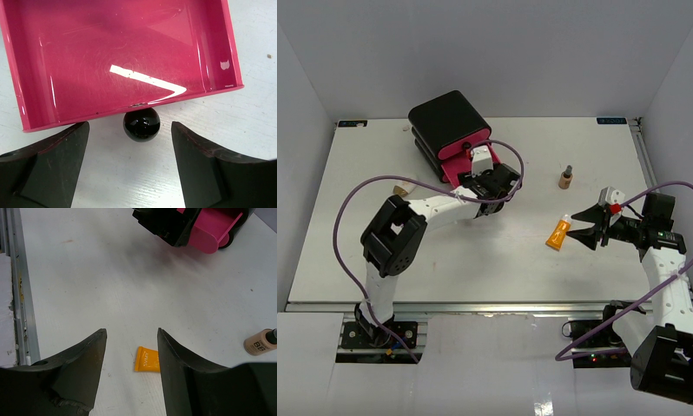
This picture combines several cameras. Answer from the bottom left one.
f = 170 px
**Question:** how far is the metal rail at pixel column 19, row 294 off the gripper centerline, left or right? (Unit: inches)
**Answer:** 10.1 inches to the left.

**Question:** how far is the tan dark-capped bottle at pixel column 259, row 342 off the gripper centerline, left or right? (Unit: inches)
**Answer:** 8.6 inches to the right.

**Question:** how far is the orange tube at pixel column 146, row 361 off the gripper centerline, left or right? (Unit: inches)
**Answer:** 0.8 inches to the right.

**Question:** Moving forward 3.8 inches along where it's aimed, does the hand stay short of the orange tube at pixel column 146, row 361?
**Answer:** No.

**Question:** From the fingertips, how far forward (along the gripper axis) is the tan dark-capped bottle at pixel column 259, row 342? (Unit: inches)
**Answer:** 2.7 inches.

